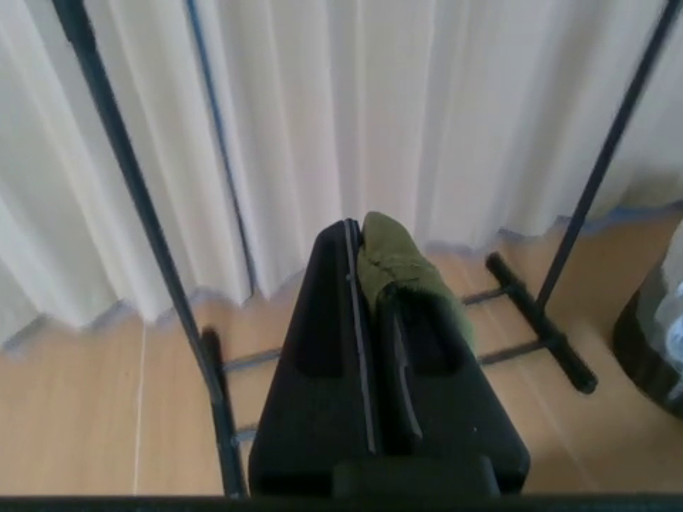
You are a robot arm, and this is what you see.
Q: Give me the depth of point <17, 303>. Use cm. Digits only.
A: 105.1
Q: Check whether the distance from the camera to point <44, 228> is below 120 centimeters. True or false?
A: true
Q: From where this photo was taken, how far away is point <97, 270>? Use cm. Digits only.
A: 104.6
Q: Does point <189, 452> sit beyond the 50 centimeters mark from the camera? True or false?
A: true
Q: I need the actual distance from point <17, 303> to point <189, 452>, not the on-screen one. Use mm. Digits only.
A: 561
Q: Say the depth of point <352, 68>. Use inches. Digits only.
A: 33.7
